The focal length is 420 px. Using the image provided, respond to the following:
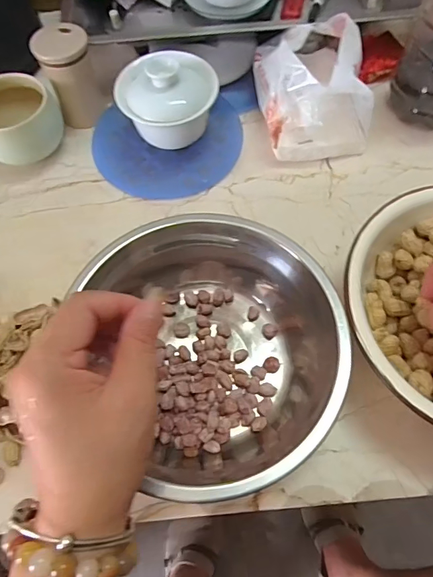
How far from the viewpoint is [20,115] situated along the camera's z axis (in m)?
0.410

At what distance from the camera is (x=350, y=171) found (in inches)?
16.51

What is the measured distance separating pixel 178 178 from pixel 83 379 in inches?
10.59

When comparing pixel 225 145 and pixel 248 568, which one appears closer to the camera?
pixel 225 145

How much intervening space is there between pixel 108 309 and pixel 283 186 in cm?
25.6

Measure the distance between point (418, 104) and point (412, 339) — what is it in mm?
252

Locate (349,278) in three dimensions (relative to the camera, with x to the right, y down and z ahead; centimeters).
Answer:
(9.4, -0.7, 29.9)

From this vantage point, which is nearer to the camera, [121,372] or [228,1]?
[121,372]

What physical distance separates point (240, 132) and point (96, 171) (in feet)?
0.506

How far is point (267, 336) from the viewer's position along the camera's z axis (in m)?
0.343

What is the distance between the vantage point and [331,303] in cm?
29.2

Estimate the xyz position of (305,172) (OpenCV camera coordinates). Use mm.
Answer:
(89, -116, 422)

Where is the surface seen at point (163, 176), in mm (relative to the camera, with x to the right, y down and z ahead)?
(-53, -112, 421)

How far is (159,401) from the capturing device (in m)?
0.313

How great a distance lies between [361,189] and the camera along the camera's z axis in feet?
1.341

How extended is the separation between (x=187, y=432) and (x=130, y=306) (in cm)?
12.1

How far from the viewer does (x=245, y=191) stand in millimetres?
413

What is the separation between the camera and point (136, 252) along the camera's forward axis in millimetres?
317

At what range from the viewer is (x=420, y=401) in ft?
0.858

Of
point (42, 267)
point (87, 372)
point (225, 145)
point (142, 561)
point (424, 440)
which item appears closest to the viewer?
point (87, 372)

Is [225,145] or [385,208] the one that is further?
[225,145]

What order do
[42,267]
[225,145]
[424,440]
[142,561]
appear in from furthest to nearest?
[142,561] → [225,145] → [42,267] → [424,440]

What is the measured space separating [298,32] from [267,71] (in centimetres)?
4.6
